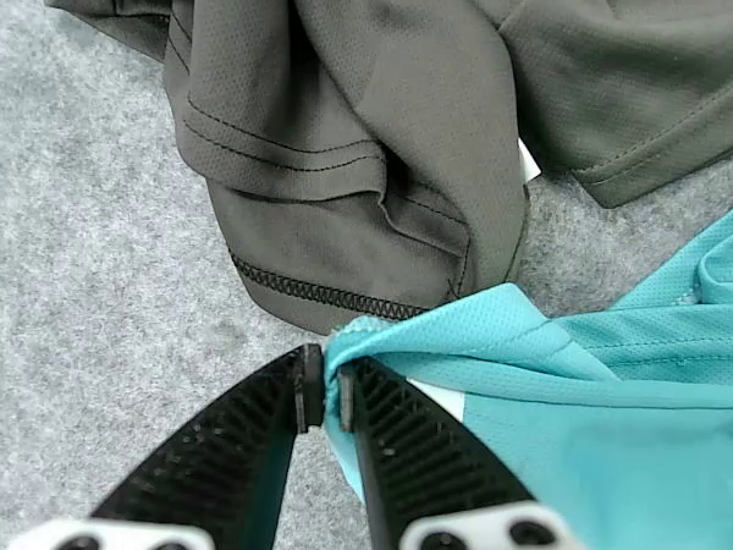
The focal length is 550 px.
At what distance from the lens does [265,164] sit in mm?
173

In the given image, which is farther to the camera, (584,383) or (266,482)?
(584,383)

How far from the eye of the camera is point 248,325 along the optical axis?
19.9 cm

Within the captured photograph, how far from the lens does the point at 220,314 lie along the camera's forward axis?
0.654ft

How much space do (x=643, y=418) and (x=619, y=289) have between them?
4.6cm

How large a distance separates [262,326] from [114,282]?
0.058 m

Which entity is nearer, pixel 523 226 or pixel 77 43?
pixel 523 226

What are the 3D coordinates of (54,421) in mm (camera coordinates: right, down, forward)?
(-117, 55, 206)

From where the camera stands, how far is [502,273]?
0.538 ft

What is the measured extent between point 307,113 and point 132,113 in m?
0.069

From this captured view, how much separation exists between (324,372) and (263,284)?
0.060m

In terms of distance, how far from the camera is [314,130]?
185 mm

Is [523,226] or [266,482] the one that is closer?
[266,482]

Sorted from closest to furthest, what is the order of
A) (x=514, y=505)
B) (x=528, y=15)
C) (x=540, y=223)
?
(x=514, y=505), (x=528, y=15), (x=540, y=223)

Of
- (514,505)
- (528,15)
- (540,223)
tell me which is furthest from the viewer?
(540,223)

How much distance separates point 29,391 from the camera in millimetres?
207

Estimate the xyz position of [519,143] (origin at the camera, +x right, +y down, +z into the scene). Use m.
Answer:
(0.042, -0.036, 0.156)

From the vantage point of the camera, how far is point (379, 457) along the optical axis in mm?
96

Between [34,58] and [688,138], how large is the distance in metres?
0.231

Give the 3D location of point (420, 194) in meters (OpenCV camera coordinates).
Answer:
(0.018, -0.027, 0.187)

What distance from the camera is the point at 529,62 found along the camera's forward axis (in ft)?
0.523

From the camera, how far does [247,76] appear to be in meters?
0.159

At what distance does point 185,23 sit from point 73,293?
0.344 ft
